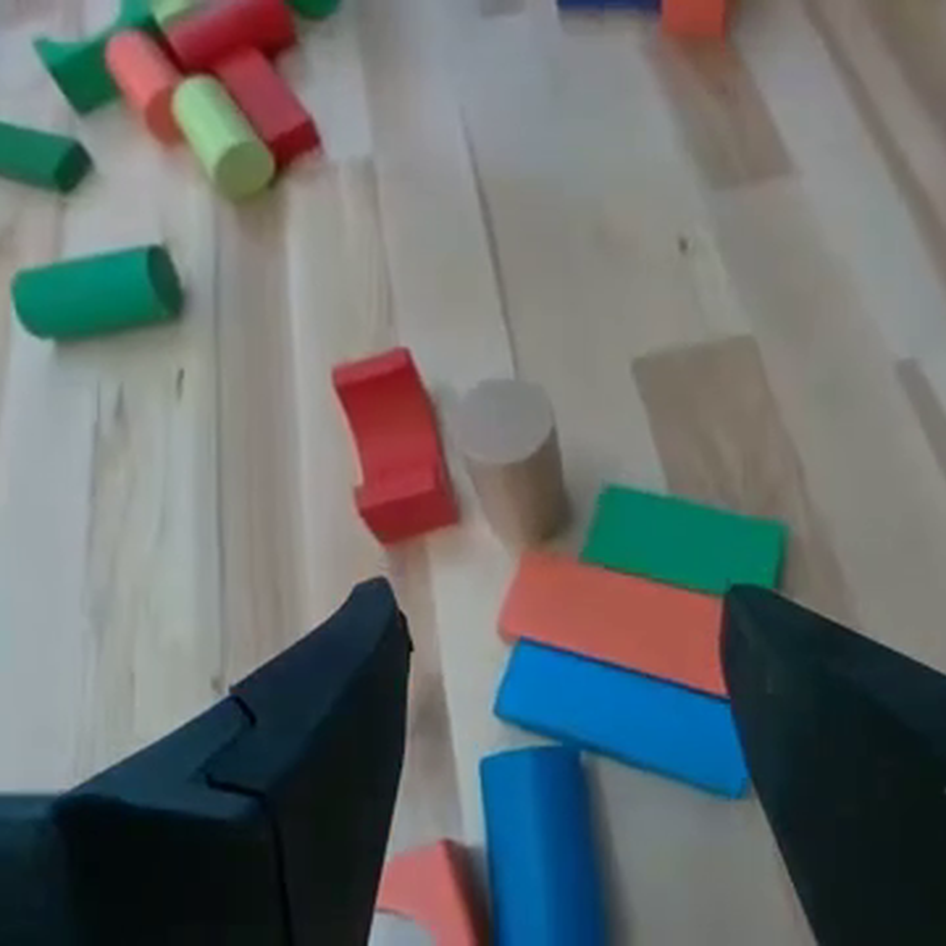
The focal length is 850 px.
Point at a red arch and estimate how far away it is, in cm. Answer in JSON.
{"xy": [392, 445], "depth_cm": 31.1}
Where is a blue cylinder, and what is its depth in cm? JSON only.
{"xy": [534, 839], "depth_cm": 22.6}
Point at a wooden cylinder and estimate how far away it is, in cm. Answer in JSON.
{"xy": [511, 458], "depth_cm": 24.5}
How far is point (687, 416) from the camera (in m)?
0.311
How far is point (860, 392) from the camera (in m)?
0.304
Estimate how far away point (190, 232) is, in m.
0.397
